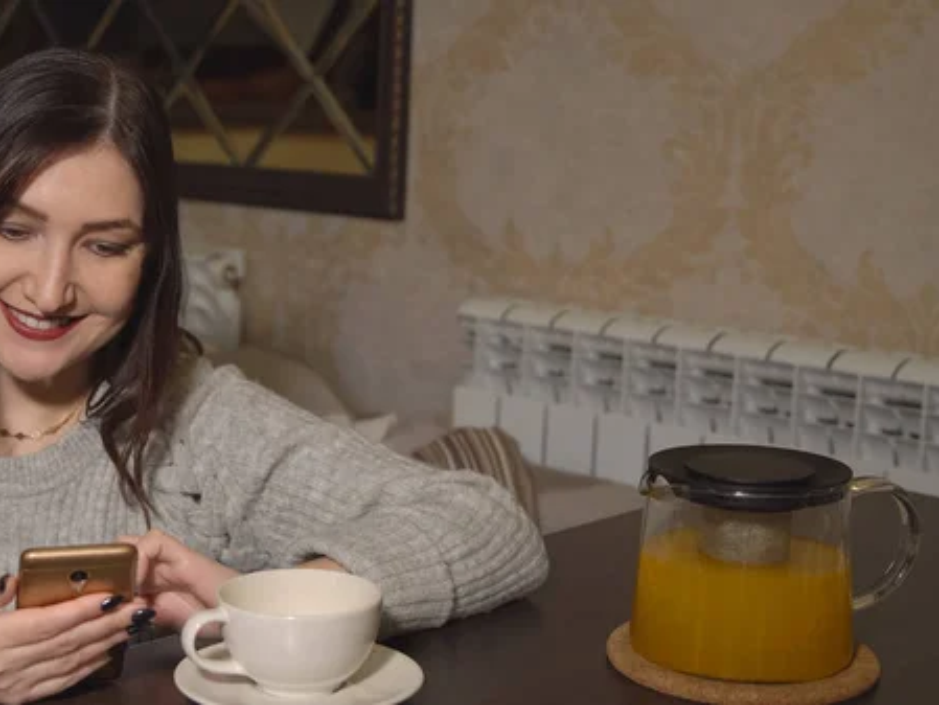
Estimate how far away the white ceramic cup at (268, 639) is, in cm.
87.6
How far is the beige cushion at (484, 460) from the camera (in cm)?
183.5
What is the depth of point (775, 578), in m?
0.94
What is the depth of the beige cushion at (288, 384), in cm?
247.7
